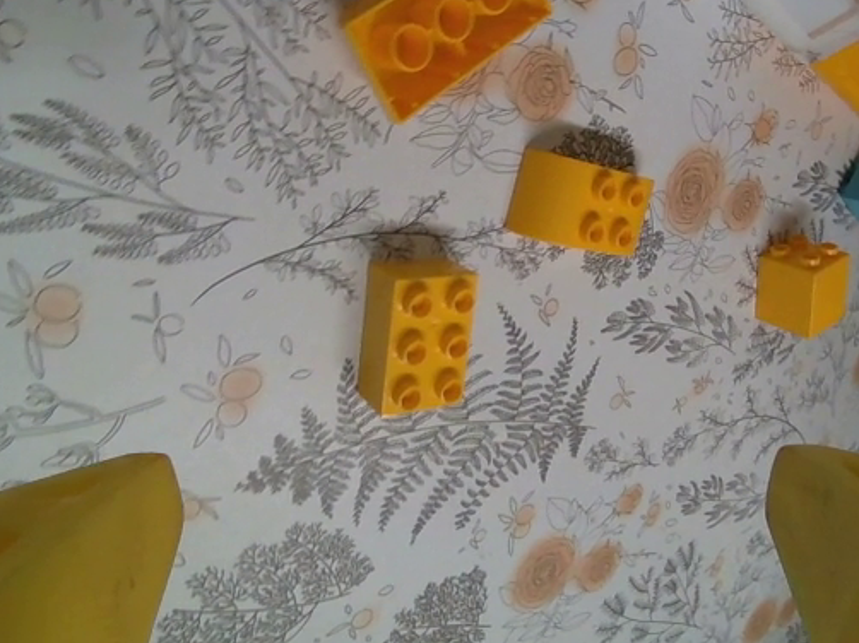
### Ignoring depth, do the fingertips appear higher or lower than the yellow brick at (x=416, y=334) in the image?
lower

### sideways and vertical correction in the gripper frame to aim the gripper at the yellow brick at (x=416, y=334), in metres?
left by 0.017; down by 0.051

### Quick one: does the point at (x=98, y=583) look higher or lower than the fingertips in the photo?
lower

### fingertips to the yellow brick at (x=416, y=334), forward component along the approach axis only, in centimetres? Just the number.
11.1

